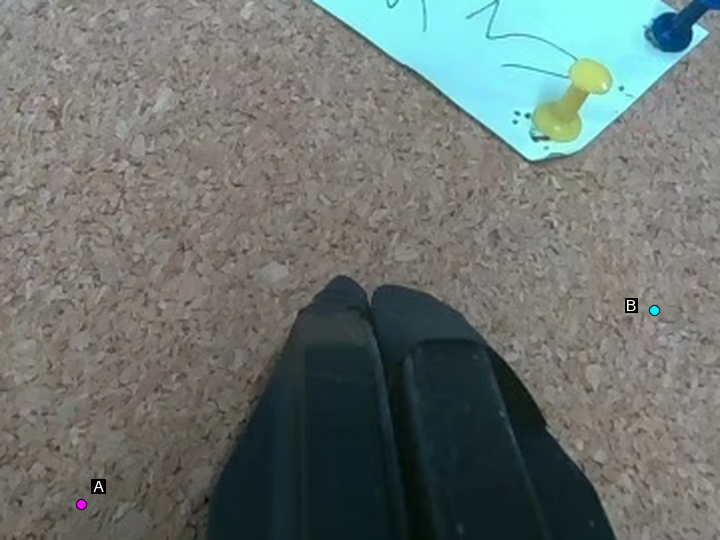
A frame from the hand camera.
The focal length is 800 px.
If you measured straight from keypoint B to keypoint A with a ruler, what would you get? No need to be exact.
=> 8 cm
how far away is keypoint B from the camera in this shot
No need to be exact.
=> 11 cm
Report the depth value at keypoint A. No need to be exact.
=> 9 cm
